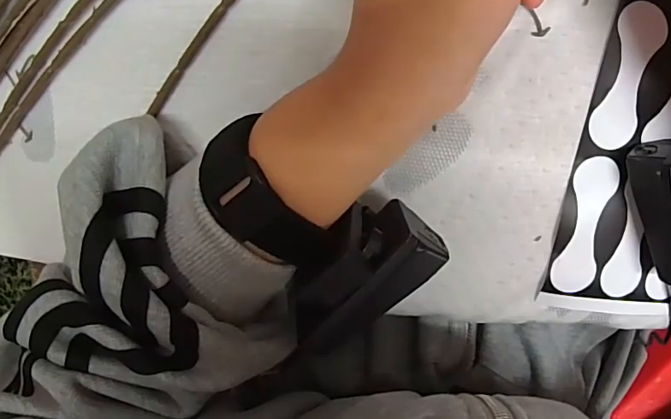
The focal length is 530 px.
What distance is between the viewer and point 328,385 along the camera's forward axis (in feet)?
1.05

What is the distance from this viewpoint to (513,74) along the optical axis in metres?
0.22

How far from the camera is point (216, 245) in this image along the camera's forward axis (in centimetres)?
19.3

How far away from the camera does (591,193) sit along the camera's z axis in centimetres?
23.8

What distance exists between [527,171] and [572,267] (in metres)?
0.06

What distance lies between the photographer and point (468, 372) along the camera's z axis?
31.4 cm

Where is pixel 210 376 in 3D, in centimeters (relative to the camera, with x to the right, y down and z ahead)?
(-5.3, 6.5, 20.2)

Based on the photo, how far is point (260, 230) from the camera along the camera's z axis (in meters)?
0.19

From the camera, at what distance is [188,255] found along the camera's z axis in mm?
199

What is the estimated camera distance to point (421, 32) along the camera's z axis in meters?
0.15

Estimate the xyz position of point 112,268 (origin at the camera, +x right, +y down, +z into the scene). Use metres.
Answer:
(-0.080, 0.020, 0.174)

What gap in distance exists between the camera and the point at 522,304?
0.878ft

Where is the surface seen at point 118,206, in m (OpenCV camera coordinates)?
(-0.087, -0.001, 0.197)
